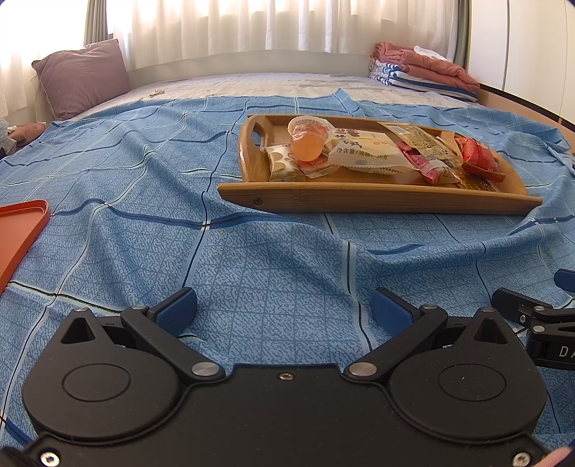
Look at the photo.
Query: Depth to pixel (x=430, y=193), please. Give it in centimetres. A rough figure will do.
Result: About 21 centimetres
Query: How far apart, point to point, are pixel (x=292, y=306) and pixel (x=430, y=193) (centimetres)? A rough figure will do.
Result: About 16 centimetres
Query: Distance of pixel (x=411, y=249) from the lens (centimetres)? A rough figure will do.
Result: About 18 centimetres
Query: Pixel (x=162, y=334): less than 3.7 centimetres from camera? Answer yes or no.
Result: No
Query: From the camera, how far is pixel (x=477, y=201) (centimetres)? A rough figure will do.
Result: About 22 centimetres
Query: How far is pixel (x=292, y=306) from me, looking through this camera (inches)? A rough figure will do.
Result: About 6 inches
